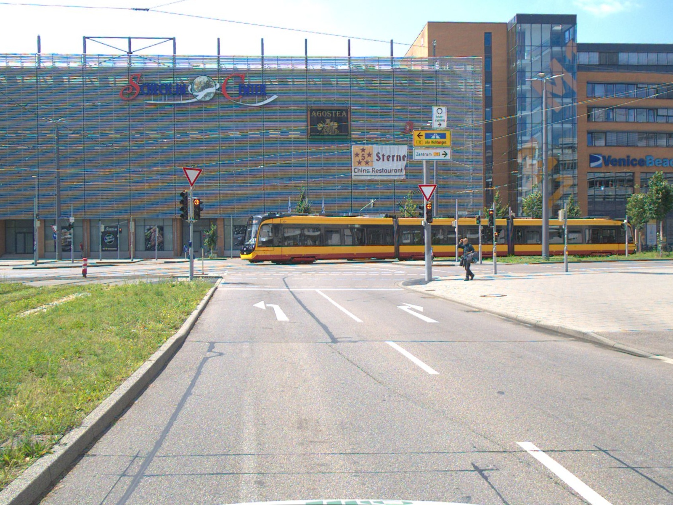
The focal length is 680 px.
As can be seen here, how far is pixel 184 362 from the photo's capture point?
8905mm

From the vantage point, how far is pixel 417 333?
12.5m

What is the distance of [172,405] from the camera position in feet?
21.4

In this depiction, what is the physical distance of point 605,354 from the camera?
33.2 feet

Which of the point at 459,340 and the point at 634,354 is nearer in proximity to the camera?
the point at 634,354

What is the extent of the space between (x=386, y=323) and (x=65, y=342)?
21.0 ft

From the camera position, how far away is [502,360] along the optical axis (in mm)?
9513

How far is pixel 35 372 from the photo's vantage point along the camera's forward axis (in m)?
7.73

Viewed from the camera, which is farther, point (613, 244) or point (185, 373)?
point (613, 244)

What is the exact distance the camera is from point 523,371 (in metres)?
8.61

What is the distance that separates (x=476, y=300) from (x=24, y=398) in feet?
47.9

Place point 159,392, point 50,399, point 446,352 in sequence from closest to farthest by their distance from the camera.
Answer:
point 50,399 < point 159,392 < point 446,352

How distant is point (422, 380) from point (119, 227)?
228ft

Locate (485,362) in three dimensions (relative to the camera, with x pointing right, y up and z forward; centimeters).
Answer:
(203, -144, 930)

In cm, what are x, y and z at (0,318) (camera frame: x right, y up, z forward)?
(-610, -115, 1220)

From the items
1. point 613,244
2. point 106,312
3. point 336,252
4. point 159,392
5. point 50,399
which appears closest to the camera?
point 50,399

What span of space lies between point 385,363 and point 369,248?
144 feet

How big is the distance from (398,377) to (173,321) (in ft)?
18.8

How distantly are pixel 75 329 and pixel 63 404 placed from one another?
5953 millimetres

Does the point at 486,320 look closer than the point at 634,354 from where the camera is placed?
No

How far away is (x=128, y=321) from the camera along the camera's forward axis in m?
12.4

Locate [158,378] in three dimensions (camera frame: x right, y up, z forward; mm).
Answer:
(-2073, -1403, 7879)

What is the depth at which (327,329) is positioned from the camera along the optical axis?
13.0 m
